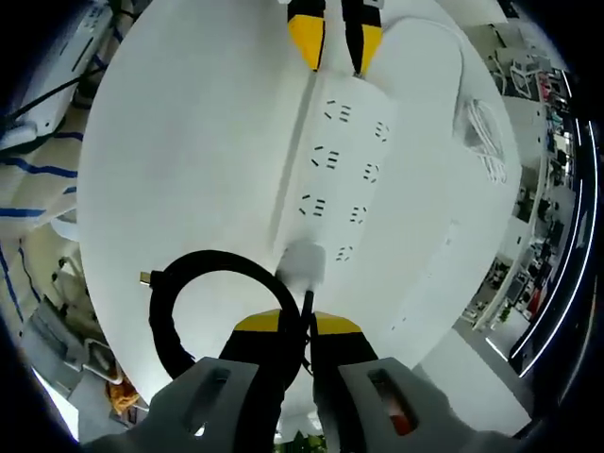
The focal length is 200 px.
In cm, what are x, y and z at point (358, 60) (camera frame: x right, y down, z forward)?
(4.9, -13.9, 12.0)

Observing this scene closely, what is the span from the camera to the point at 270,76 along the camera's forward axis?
0.490 ft

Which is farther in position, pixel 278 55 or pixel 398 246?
pixel 398 246

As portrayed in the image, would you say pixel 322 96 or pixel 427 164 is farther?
pixel 427 164

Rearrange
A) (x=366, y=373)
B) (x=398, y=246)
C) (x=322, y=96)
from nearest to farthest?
(x=366, y=373) < (x=322, y=96) < (x=398, y=246)

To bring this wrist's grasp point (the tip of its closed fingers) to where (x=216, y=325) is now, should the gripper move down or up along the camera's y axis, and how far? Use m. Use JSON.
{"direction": "down", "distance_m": 0.087}

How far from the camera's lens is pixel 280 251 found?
0.728 feet

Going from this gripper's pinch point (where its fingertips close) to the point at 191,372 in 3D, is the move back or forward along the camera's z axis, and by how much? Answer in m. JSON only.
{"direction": "back", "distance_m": 0.079}

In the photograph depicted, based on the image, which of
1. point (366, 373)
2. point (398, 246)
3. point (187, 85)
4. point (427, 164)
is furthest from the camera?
point (398, 246)

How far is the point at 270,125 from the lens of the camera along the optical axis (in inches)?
6.71

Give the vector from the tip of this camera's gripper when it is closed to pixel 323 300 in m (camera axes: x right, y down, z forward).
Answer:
(0.023, 0.051, 0.146)

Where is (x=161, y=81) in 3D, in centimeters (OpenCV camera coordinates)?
(-13.0, -13.7, 11.7)

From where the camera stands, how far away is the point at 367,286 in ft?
0.96

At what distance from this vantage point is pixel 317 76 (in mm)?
160

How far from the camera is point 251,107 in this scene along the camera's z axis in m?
0.16

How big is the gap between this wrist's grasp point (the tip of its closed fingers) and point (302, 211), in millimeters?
98

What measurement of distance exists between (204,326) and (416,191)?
0.36m

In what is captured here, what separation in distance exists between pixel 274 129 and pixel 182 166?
94 millimetres

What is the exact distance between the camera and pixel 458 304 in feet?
1.77

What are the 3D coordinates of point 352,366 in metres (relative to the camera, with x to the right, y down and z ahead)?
(0.019, 0.051, 0.058)

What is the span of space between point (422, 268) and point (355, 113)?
305 millimetres

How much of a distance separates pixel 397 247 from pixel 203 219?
0.27 meters

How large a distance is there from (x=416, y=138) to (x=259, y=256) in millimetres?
253

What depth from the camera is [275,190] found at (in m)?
0.20

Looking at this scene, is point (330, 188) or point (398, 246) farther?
point (398, 246)

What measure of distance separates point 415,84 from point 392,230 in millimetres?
214

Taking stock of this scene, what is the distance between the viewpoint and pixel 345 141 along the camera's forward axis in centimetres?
17.6
